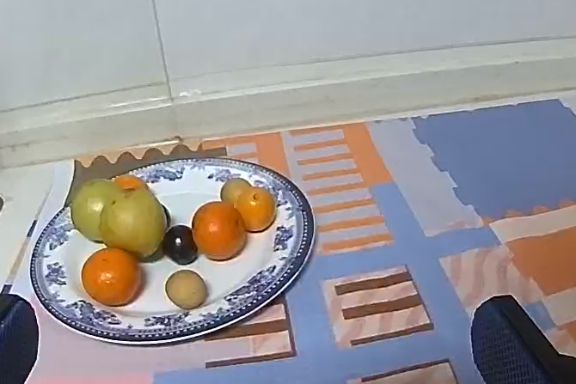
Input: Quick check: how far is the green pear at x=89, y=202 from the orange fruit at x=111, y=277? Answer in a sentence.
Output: As the crow flies, the green pear at x=89, y=202 to the orange fruit at x=111, y=277 is 7.8 centimetres.
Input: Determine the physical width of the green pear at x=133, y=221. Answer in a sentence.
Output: Width-wise, the green pear at x=133, y=221 comes in at 4.6 centimetres.
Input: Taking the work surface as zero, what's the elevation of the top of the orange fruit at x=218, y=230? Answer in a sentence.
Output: The top of the orange fruit at x=218, y=230 is 3.9 centimetres above the work surface.
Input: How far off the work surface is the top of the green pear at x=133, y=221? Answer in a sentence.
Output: Measured up from the work surface, the highest point of the green pear at x=133, y=221 is at 5.7 centimetres.
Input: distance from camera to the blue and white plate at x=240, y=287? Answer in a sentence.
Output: The blue and white plate at x=240, y=287 sits 34.7 centimetres from the camera.
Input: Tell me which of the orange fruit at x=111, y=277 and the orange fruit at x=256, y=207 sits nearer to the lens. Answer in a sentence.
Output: Comparing the orange fruit at x=111, y=277 and the orange fruit at x=256, y=207, the smaller distance from the camera belongs to the orange fruit at x=111, y=277.
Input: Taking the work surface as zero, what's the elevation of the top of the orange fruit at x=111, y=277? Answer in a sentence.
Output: The top of the orange fruit at x=111, y=277 is 3.6 centimetres above the work surface.
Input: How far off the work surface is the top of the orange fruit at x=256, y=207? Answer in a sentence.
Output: The top of the orange fruit at x=256, y=207 is 3.1 centimetres above the work surface.
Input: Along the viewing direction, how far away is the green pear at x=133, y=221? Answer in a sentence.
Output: As far as I can tell, the green pear at x=133, y=221 is 35.8 centimetres from the camera.
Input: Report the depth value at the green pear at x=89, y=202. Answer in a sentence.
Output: The green pear at x=89, y=202 lies at roughly 39.0 centimetres from the camera.
